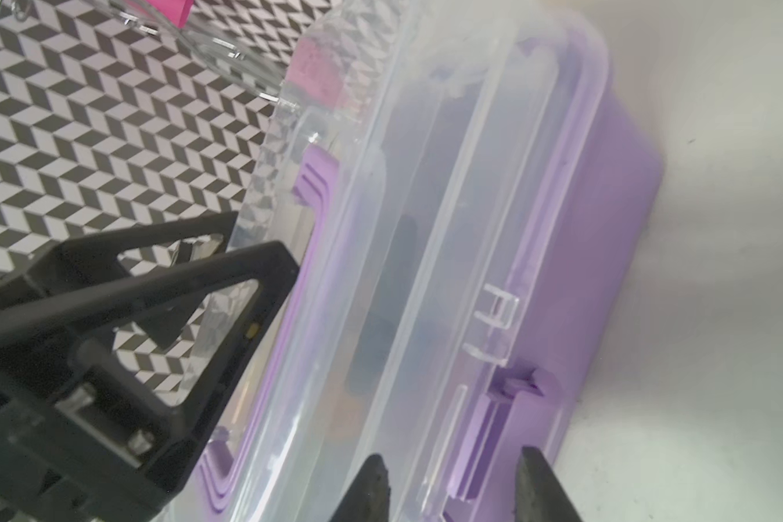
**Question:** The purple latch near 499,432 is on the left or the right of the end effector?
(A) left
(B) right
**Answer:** B

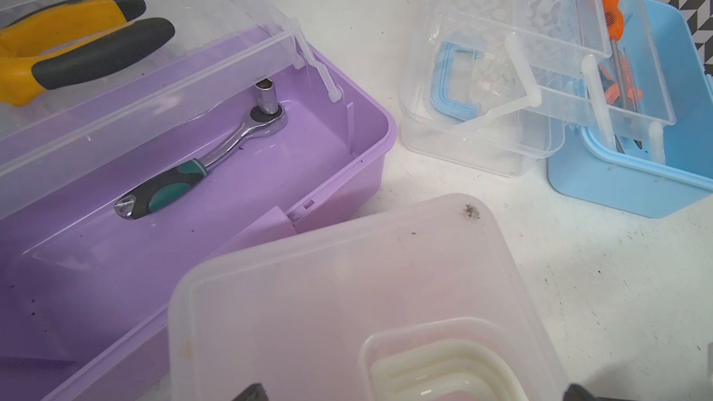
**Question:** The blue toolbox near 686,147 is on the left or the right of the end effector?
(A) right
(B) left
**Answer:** A

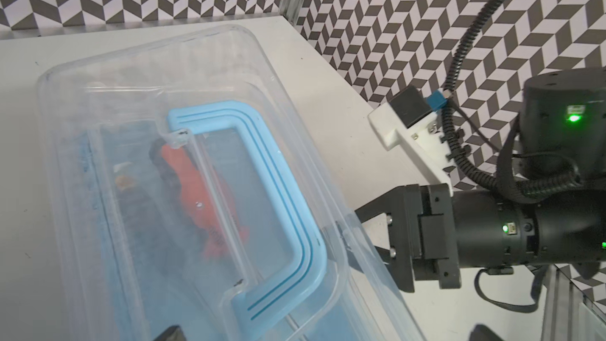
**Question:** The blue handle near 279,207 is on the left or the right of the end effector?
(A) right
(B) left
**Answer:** B

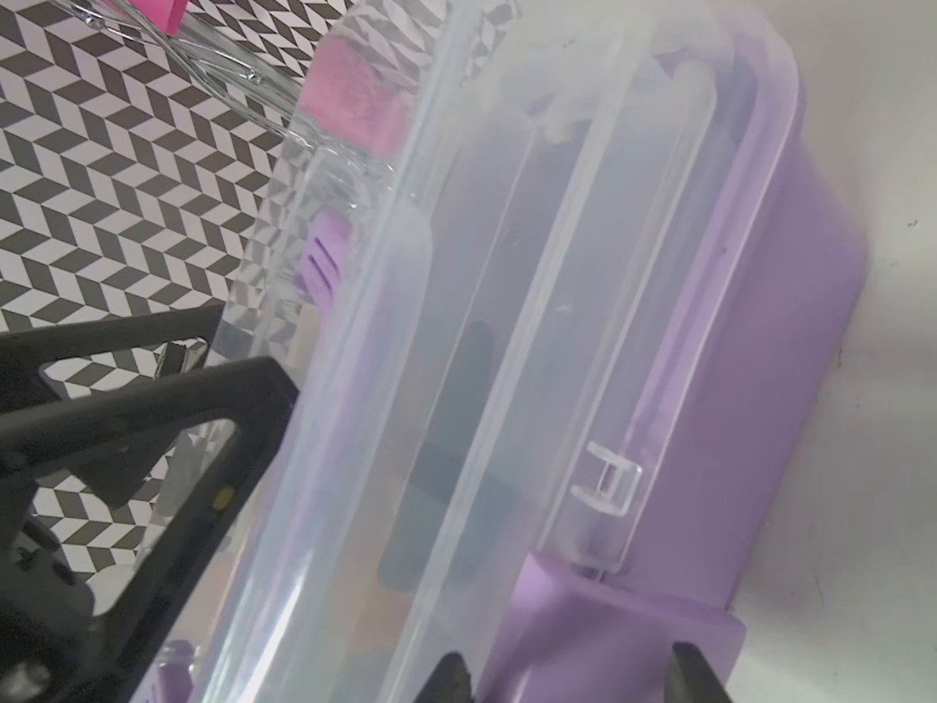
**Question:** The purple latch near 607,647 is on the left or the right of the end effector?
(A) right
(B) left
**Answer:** A

